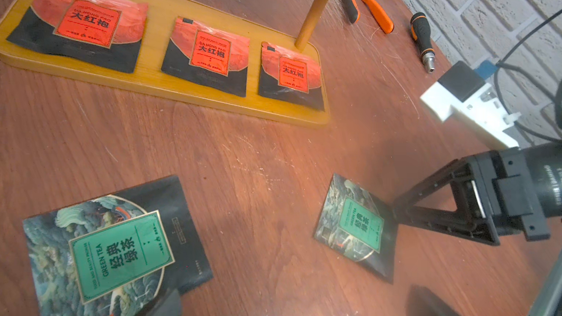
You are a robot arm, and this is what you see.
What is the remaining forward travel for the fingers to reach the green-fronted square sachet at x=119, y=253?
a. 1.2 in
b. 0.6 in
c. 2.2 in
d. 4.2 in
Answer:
c
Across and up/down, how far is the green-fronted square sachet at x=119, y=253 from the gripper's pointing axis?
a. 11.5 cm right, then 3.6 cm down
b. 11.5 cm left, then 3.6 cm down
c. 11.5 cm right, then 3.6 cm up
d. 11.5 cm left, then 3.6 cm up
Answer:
b
